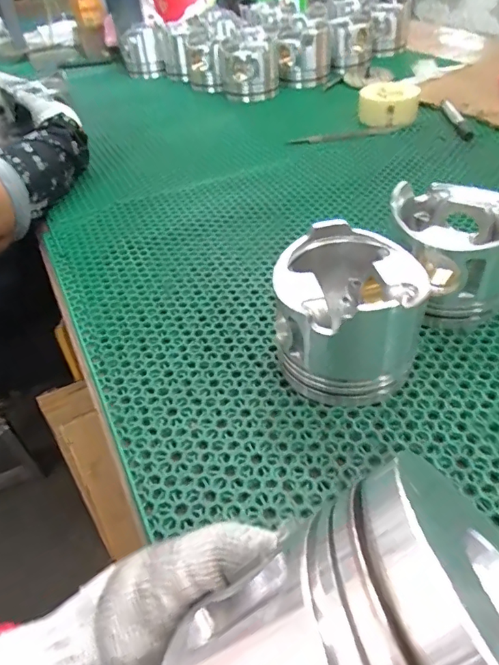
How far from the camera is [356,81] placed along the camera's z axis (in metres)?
0.98

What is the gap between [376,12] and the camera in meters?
1.01

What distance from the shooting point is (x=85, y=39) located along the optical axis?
1405 mm

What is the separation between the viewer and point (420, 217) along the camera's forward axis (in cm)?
45.3

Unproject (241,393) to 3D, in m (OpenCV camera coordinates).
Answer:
(-0.007, 0.051, 0.394)

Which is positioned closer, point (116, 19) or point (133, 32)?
point (133, 32)

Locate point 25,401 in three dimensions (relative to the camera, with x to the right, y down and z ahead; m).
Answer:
(-0.430, 0.132, 0.910)

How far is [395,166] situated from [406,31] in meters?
0.59

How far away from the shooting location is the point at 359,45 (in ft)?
3.25

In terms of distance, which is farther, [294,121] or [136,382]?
[294,121]

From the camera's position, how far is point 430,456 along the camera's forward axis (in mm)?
337

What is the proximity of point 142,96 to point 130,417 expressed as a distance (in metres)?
0.87

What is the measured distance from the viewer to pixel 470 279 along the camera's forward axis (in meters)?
0.39

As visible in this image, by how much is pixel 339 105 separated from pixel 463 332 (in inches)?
26.07

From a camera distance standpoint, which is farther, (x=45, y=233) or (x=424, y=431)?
(x=45, y=233)

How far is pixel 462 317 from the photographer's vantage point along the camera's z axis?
1.398 ft

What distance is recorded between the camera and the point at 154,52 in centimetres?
107.9

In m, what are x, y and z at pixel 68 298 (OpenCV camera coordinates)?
(-0.195, -0.036, 0.511)

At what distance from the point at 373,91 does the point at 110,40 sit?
2.450 ft

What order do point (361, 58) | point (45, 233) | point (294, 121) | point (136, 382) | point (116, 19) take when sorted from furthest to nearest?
point (116, 19)
point (361, 58)
point (294, 121)
point (45, 233)
point (136, 382)

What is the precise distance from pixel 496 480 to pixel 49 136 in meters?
0.66

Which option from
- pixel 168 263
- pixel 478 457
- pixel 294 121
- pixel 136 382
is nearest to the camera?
pixel 478 457

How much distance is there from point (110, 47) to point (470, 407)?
1.27 metres
